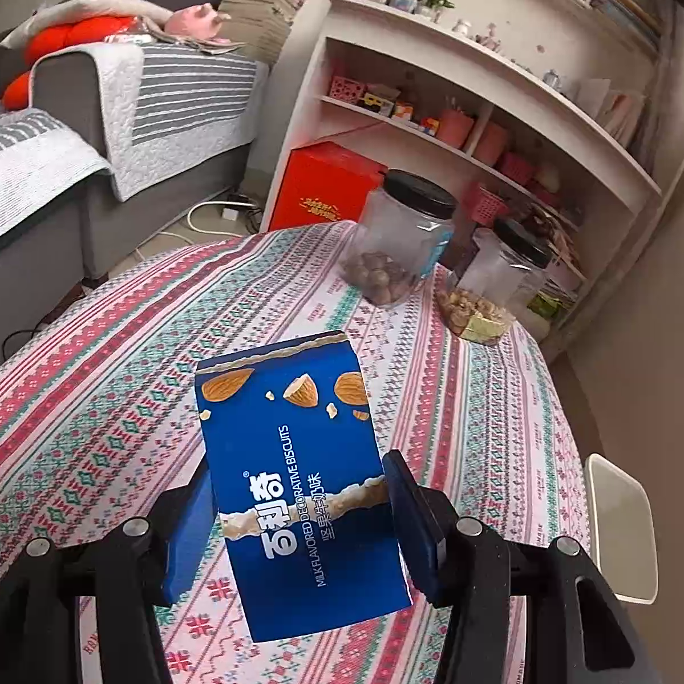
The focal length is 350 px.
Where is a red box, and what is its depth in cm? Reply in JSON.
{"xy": [327, 181], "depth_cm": 86.2}
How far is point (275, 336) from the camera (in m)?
0.35
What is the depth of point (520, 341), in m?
0.50
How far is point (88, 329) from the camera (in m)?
0.28
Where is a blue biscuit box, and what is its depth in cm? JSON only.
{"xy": [299, 485], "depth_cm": 9.8}
